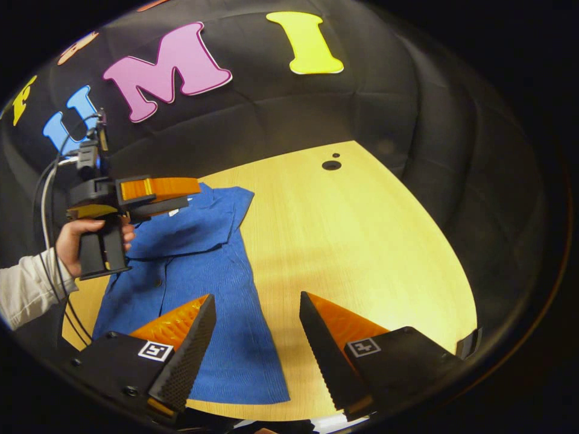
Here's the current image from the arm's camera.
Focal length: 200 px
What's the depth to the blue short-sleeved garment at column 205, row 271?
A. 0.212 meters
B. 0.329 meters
B
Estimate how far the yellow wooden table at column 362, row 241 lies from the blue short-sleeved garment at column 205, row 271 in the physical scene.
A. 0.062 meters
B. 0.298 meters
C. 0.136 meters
B
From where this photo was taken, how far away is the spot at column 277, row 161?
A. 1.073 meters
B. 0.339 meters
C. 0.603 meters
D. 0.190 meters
C
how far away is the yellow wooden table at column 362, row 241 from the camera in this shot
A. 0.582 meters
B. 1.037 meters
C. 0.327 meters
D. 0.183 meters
C
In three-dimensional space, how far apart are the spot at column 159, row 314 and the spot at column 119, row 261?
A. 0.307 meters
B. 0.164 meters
B
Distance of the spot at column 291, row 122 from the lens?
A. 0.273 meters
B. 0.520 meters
B
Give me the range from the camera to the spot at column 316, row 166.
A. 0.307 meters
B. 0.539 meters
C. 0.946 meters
B
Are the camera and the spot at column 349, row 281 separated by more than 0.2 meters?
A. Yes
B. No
A
